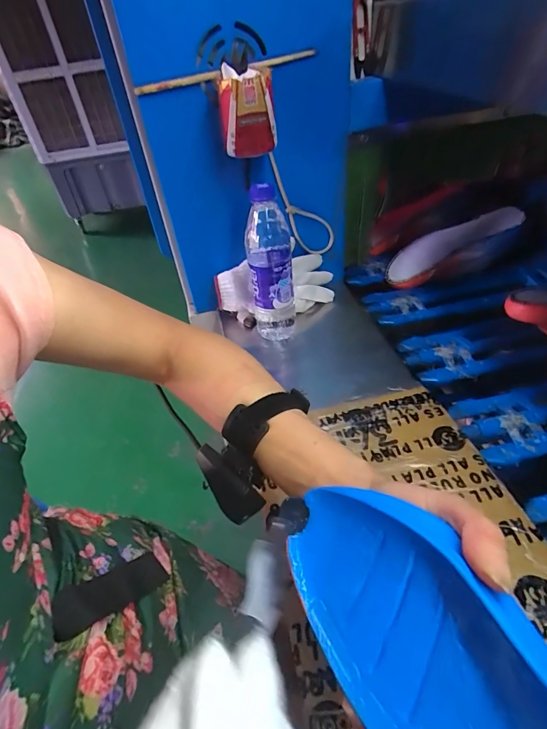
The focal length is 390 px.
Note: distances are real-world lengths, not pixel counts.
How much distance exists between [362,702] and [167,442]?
3.964 feet

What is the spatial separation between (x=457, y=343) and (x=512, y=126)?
35.8 cm

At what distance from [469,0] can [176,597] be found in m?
0.63

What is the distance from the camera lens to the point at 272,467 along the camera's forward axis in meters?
0.30

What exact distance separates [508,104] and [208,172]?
1.476 feet

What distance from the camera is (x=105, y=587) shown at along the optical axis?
0.32 meters

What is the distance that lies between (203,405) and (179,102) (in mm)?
426

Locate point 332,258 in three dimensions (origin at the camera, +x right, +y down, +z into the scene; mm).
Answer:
(100, -185, 678)

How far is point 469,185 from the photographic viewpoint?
76.9 cm

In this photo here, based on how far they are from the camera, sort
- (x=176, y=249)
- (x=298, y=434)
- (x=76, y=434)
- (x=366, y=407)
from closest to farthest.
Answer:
(x=298, y=434) → (x=366, y=407) → (x=176, y=249) → (x=76, y=434)

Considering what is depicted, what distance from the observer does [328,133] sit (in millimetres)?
603

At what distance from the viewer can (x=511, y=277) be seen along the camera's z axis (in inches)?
29.24

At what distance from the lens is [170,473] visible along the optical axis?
1316 millimetres

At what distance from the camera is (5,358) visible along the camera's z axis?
23.4 centimetres

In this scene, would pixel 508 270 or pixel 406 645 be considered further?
pixel 508 270

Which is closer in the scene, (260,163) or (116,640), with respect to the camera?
(116,640)

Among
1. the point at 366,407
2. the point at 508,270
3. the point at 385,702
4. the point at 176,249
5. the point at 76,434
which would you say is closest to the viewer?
the point at 385,702

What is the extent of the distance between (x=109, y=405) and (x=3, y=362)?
118.0 cm

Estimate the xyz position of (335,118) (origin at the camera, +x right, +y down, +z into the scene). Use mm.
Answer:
(91, -363, 572)

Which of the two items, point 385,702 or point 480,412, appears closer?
point 385,702

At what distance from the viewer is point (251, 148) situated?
482mm

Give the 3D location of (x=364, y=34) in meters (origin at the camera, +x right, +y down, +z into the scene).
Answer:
(0.120, -0.439, 0.513)

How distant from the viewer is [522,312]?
0.52m
